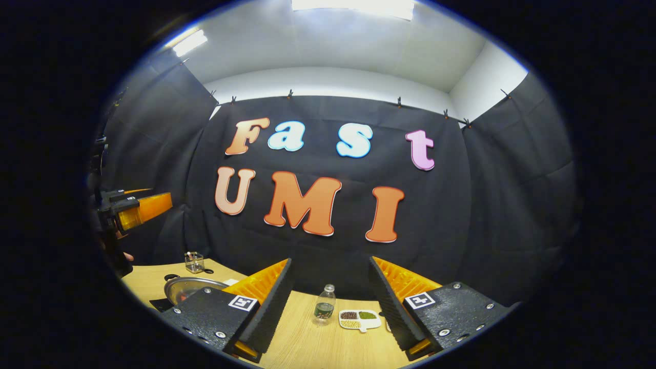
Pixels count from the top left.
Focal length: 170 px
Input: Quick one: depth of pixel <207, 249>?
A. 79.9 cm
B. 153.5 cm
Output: A.
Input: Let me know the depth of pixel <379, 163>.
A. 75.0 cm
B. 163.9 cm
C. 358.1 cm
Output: A.
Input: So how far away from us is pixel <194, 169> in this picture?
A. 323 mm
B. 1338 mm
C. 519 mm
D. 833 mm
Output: D.
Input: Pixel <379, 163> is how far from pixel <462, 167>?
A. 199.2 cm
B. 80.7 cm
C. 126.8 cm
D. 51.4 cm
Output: D.
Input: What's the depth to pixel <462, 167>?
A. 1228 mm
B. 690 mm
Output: B.
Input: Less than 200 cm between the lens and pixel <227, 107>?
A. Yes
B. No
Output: A.
